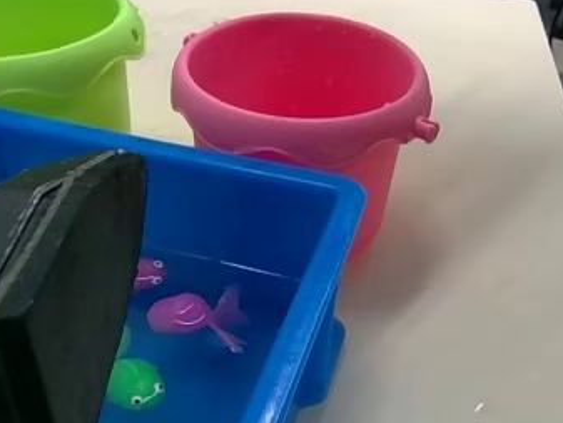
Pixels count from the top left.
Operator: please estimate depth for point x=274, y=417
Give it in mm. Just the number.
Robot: 147
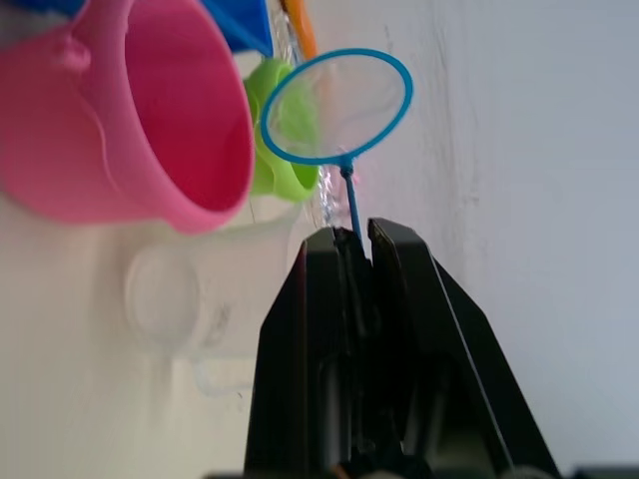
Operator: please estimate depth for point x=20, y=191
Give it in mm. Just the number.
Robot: 161
